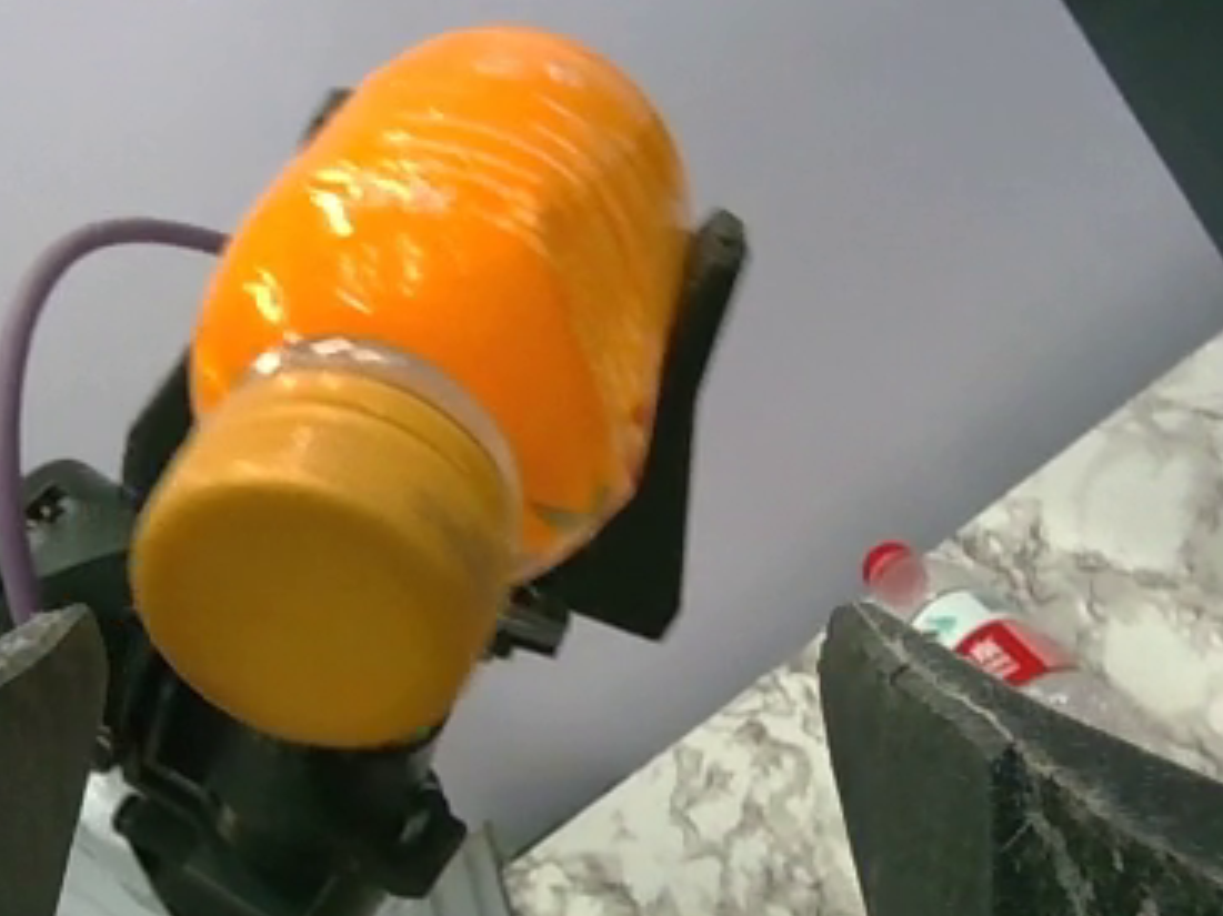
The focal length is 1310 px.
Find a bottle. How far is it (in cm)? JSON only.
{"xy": [434, 324], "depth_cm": 15.3}
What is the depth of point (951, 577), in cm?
73.6
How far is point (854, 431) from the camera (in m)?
0.812
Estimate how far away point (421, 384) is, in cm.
14.6
